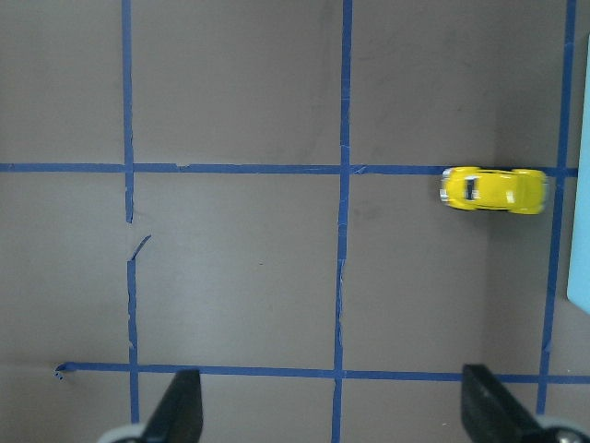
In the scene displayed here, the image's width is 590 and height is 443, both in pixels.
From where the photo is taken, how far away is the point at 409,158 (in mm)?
478

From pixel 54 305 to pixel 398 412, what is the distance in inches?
17.05

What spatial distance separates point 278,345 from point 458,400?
0.223m

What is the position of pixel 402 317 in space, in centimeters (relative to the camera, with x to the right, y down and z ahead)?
(12.3, 11.2, 49.9)

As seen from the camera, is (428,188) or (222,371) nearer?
(428,188)

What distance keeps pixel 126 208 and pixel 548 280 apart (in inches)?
19.37

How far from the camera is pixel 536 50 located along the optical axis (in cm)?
45.9

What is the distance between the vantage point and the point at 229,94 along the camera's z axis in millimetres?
479

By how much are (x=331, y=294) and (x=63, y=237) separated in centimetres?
32.4

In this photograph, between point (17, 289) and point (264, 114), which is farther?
point (17, 289)

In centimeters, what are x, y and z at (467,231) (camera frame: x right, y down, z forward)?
(19.3, 1.1, 48.5)

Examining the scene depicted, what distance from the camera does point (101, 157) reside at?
0.493 m

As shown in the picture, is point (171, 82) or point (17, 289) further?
point (17, 289)

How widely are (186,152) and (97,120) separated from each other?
0.109m

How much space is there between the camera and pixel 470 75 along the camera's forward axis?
1.526 feet

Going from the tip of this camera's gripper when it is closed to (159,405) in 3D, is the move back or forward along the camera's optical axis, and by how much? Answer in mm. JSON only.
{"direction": "back", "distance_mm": 39}

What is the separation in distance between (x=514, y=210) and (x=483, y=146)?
0.080 m

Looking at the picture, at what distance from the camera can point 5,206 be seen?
1.658 ft

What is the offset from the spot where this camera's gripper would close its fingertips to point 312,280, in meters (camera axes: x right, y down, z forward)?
(0.006, 0.010, 0.339)

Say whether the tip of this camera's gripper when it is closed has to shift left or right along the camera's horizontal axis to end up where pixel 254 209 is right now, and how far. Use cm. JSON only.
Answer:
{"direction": "left", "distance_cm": 6.0}

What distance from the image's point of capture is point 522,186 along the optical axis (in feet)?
1.432

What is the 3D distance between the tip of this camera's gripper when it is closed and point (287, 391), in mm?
385

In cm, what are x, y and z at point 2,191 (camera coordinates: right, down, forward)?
(-34.8, -3.5, 50.3)

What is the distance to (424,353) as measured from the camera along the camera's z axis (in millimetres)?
503

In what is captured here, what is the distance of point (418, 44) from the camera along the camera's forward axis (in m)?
0.464
